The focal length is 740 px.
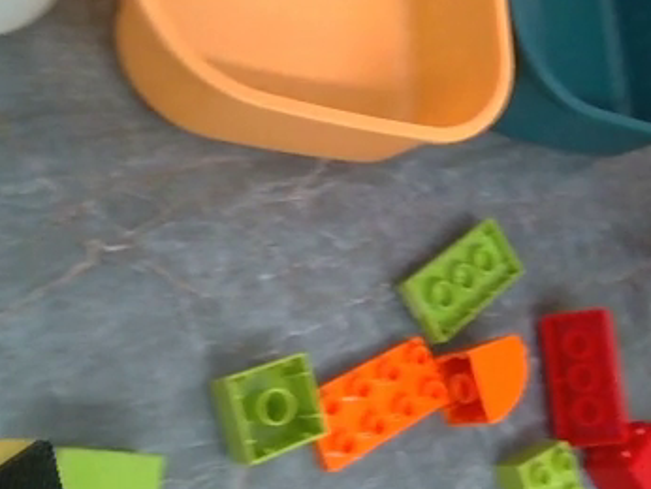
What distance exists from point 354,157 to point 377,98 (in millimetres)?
49

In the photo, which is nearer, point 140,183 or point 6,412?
point 6,412

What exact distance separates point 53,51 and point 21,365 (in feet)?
0.383

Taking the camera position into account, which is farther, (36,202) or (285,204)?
(285,204)

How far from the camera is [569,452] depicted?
34.1 cm

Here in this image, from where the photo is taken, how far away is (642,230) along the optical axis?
432mm

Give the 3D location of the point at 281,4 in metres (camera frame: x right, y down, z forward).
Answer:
(-0.020, -0.111, 0.340)

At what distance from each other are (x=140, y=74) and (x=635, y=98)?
0.308 meters

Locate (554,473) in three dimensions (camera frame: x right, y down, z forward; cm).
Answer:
(10.4, 10.4, 33.2)

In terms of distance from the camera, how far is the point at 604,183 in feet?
1.397

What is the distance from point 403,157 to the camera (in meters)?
0.356

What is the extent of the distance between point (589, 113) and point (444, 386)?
0.142 metres

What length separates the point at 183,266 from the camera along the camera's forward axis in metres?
0.293

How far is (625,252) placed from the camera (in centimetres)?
42.0

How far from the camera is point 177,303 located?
289 millimetres

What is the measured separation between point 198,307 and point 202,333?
10 millimetres

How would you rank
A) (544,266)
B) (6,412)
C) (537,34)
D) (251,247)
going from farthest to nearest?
(537,34) → (544,266) → (251,247) → (6,412)

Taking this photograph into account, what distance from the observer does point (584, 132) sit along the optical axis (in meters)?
0.361

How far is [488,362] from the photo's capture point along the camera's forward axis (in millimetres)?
313

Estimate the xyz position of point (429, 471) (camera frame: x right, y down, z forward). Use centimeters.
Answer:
(4.6, 9.8, 32.3)

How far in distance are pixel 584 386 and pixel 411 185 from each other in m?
0.129

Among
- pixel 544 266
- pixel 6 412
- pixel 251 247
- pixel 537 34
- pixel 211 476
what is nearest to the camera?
pixel 6 412

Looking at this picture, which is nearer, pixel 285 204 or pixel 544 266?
pixel 285 204
